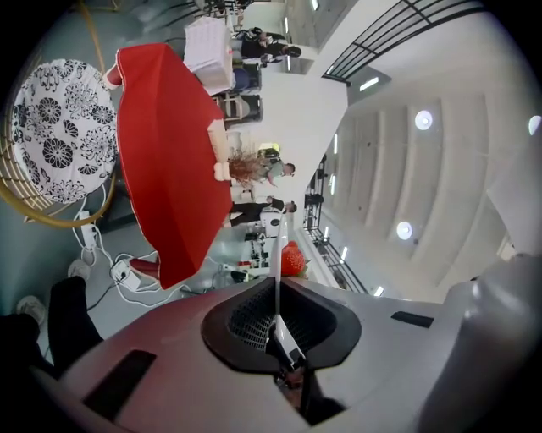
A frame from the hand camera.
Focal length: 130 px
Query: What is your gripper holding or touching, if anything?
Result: A red strawberry appears right by my gripper's tip, but I can't tell for sure whether I'm holding it.
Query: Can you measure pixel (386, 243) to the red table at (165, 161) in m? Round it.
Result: 6.3
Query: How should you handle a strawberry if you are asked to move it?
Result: I should grip it lightly and move it slowly, because a strawberry is soft and bruises easily.
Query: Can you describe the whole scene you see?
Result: I see a large, bright indoor space with white walls, round ceiling lights and black railings, and the view is turned on its side. There is a table with a red cover, a round chair with a black-and-white floral cushion, and white power strips with cables on the floor. Several people are in the background, and a red strawberry is near the tip of my gripper.
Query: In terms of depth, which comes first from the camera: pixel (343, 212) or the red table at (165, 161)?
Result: red table at (165, 161)
